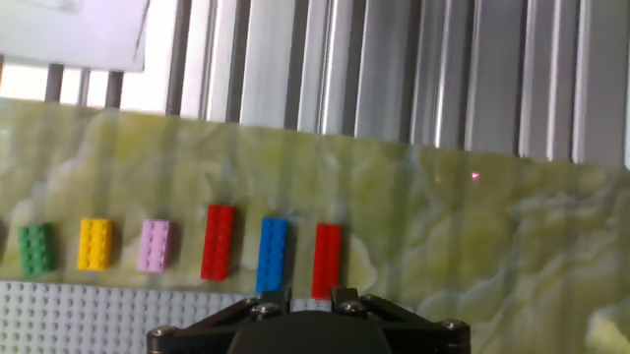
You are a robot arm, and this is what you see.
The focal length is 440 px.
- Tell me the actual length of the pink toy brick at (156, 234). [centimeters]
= 3.2
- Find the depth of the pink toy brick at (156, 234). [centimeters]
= 27.9
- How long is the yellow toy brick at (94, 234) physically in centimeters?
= 3.1
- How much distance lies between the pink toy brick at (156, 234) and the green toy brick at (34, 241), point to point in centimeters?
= 7.3
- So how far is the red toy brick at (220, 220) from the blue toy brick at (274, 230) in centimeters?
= 3.5
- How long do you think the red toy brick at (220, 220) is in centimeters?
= 4.6
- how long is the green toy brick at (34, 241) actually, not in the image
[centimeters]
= 3.1
